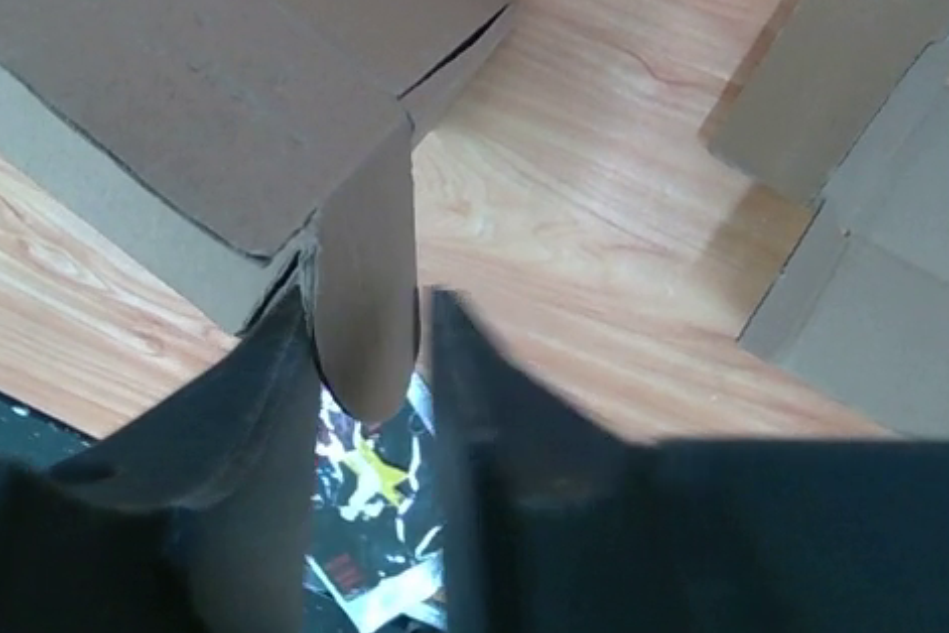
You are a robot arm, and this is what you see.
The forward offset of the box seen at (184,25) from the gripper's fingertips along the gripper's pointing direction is 3.6 centimeters.
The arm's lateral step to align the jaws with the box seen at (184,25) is 2.7 centimeters to the left.
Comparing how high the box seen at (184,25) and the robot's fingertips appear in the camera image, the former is higher.
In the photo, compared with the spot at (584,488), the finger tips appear higher.
